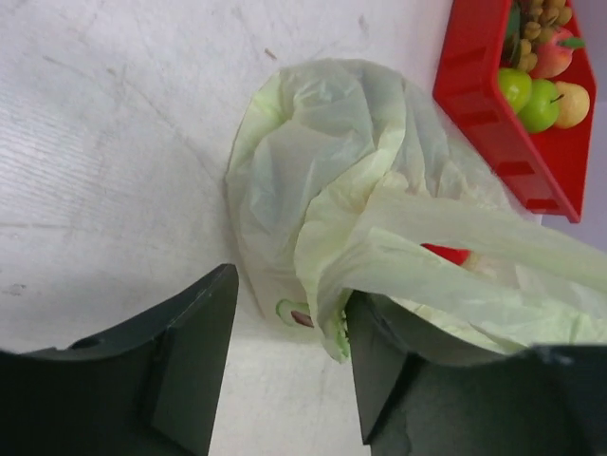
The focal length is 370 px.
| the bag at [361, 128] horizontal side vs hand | right |
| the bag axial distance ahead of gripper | 110 millimeters |
